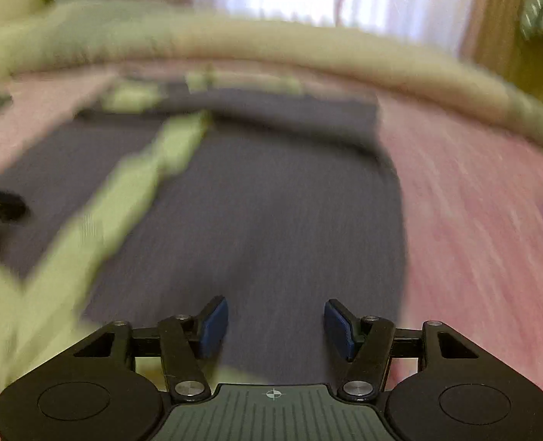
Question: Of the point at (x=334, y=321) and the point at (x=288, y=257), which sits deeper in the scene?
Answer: The point at (x=288, y=257).

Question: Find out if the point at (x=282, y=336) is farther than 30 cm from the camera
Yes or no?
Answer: No.

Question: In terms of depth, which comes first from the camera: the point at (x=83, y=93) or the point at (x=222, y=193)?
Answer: The point at (x=222, y=193).

